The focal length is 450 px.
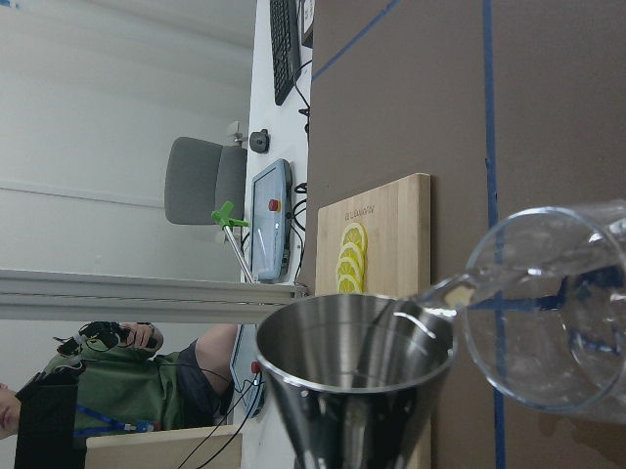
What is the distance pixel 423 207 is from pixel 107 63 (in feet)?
8.402

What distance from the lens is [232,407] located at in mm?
1416

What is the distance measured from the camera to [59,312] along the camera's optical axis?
0.581 m

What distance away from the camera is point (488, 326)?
6.80 inches

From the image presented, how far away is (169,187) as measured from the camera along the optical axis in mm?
2281

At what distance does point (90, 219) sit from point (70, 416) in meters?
1.539

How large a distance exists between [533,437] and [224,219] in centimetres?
109.2

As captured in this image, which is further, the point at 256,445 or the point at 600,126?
the point at 256,445

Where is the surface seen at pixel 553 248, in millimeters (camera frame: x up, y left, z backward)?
(-4, -90, -170)

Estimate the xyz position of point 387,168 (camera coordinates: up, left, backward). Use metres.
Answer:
(0.086, -0.093, -0.569)

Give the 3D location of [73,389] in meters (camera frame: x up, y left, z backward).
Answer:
(-0.376, 0.591, -1.120)

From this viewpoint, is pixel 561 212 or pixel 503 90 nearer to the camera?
pixel 561 212

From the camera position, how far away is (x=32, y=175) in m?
2.321

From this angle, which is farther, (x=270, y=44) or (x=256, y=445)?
(x=270, y=44)

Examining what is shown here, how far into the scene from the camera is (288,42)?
3.940 ft

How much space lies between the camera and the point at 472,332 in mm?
168

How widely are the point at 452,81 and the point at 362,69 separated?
206mm

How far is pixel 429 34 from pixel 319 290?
0.366 m

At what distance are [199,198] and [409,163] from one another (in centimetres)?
192.3

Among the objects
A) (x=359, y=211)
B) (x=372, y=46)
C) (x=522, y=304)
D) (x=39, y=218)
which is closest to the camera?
(x=522, y=304)

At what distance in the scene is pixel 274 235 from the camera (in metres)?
1.114

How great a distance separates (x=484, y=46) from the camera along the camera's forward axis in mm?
440

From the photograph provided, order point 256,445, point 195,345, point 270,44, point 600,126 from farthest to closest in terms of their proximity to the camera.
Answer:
point 195,345, point 270,44, point 256,445, point 600,126
